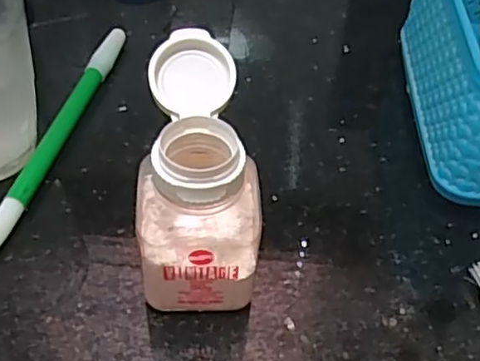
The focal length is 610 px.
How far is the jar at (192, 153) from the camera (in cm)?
21.6
